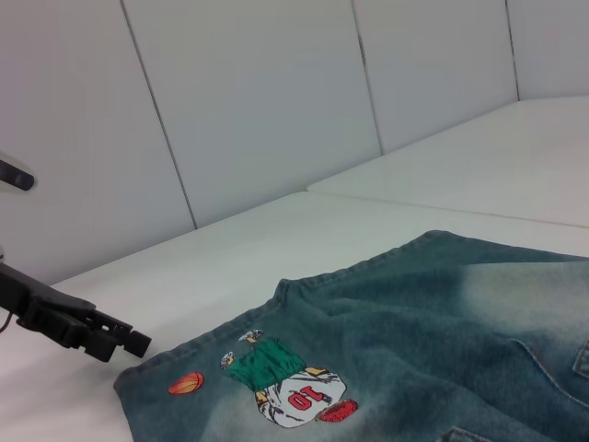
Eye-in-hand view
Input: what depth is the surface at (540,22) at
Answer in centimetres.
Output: 112.9 cm
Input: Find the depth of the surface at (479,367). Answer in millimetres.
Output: 319 mm
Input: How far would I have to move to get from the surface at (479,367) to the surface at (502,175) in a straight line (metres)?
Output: 0.493 m
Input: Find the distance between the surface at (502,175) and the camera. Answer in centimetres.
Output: 75.7 cm
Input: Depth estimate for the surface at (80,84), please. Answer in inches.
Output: 31.4 in
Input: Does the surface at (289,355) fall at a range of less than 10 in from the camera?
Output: No
